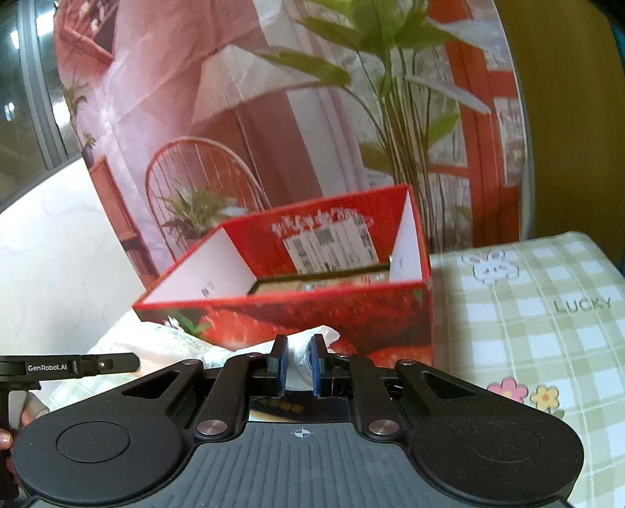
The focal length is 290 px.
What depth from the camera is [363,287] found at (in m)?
0.193

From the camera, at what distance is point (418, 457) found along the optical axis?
0.045 metres

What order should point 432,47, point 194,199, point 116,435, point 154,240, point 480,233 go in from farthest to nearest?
point 154,240 → point 194,199 → point 480,233 → point 432,47 → point 116,435

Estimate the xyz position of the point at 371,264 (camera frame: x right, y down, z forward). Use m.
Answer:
(0.108, -0.011, 0.433)

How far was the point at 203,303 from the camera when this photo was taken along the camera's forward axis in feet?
0.818

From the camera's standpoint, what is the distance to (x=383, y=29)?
329 mm

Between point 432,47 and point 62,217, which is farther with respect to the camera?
point 62,217

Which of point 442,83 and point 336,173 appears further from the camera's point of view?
point 336,173

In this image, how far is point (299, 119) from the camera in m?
0.478

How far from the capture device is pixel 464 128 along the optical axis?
37.9 cm

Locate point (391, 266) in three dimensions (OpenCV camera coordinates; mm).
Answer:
(124, -7, 383)

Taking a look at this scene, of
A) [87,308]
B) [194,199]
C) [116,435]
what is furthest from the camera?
[87,308]

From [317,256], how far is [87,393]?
472 mm

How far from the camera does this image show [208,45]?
1.410ft

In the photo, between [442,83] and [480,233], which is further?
[480,233]

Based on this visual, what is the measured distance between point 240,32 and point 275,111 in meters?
0.184

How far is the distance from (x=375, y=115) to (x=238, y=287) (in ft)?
1.230

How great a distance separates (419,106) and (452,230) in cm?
23.9

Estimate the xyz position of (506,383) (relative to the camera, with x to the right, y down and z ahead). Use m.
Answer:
(0.194, 0.105, 0.208)

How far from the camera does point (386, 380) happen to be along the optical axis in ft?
0.262

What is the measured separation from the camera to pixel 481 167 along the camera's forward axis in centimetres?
39.8

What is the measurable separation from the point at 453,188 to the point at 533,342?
1.038ft

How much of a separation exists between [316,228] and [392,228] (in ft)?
0.367
